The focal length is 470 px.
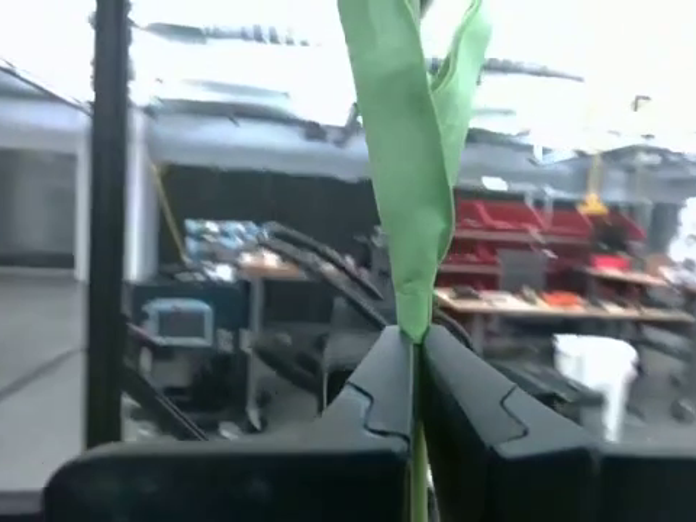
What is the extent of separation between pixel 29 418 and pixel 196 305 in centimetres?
123.6

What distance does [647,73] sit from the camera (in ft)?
14.030

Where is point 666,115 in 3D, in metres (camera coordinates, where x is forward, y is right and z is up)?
(4.648, 3.289, 1.508)

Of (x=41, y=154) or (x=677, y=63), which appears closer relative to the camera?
(x=677, y=63)

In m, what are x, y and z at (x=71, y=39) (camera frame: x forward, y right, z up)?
(4.099, -2.361, 1.893)

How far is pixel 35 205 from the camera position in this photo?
14.838ft

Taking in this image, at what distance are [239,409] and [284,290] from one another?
2.417 feet

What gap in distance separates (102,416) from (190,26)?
428.1 centimetres

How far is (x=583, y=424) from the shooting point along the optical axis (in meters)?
2.172

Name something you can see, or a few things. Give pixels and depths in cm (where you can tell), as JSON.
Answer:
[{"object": "long green leaf", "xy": [411, 160]}, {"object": "dark vertical post", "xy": [110, 218], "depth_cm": 54.4}, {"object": "thin green stem", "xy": [415, 471]}]

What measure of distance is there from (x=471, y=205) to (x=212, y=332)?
2841 millimetres

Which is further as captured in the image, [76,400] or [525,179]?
[525,179]

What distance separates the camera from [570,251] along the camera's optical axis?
439.0 cm

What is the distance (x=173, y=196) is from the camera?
456.3cm

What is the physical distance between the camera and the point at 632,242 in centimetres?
450.7

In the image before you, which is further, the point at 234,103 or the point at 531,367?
the point at 234,103

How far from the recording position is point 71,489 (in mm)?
36

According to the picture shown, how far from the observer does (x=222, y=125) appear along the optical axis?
4619 millimetres
